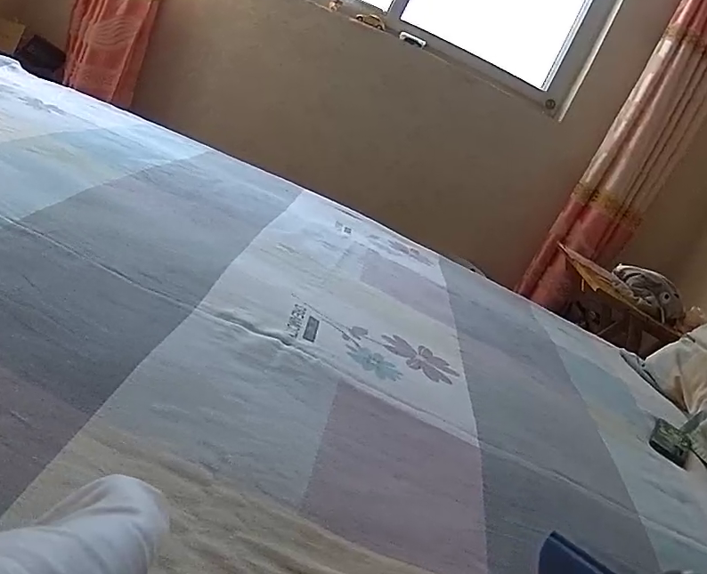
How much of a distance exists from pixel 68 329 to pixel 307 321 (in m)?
0.307

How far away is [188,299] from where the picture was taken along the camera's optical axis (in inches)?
27.91

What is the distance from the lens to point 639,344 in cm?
178.6

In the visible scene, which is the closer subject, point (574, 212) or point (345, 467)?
point (345, 467)

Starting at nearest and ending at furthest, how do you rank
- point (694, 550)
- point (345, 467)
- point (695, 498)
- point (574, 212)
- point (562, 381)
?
point (345, 467), point (694, 550), point (695, 498), point (562, 381), point (574, 212)

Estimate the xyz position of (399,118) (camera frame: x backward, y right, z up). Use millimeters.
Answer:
(-2303, 163, 599)

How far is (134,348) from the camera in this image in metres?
0.571

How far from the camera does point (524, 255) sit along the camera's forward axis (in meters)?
2.386

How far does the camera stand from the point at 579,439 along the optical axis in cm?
85.8

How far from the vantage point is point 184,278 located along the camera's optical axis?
0.747 metres

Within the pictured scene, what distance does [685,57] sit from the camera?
6.525 feet

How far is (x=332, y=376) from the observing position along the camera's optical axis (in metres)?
0.696

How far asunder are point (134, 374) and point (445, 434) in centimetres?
33.6

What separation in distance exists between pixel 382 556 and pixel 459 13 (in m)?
2.207

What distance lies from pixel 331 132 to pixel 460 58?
53.5 cm

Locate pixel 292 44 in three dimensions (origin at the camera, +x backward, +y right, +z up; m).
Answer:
(-2.261, -0.208, 0.874)

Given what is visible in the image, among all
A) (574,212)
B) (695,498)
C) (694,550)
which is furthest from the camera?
(574,212)

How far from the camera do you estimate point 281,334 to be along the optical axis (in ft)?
2.371

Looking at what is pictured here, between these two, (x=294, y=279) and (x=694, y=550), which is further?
(x=294, y=279)

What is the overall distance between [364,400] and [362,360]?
0.275 feet

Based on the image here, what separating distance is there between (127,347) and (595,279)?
142.2 centimetres

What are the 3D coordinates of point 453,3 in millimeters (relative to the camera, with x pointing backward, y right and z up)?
(-2269, 369, 1051)

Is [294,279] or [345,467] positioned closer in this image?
[345,467]
